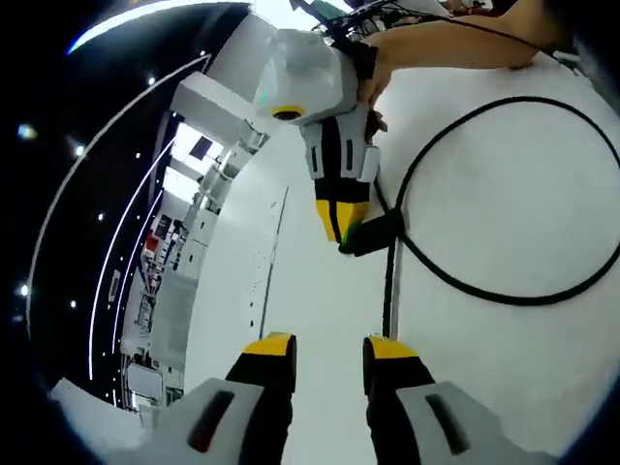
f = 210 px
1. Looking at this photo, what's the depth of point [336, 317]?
0.18m.
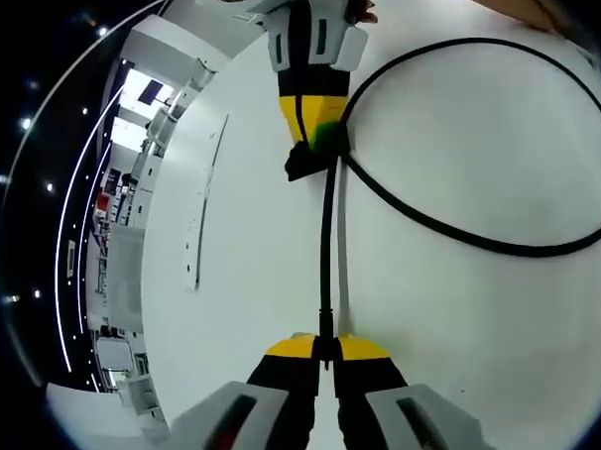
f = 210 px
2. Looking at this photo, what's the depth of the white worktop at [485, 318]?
0.06m.
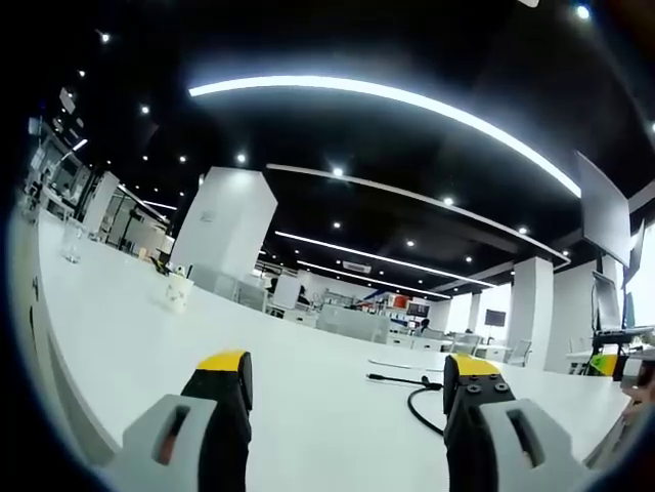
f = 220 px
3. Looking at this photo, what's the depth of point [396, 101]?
1.76m.
